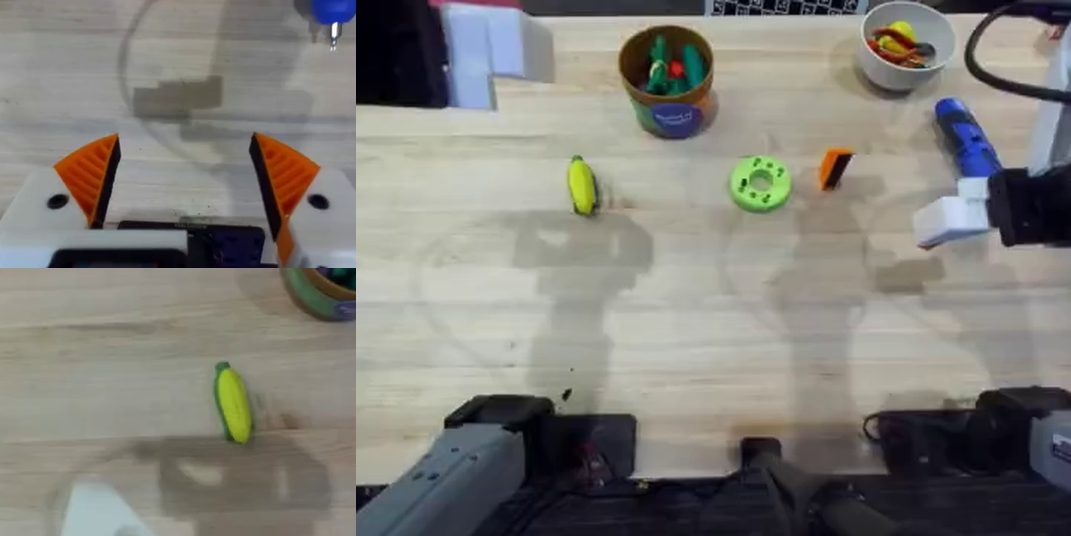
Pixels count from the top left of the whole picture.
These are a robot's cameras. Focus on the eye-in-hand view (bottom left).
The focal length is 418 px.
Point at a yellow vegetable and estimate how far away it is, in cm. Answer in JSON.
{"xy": [234, 403], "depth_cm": 47.5}
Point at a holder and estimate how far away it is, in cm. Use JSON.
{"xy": [325, 293], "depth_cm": 45.2}
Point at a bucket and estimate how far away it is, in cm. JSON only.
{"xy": [354, 272], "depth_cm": 45.3}
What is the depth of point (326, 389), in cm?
50.6
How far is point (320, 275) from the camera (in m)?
0.432
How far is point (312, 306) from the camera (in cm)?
49.4
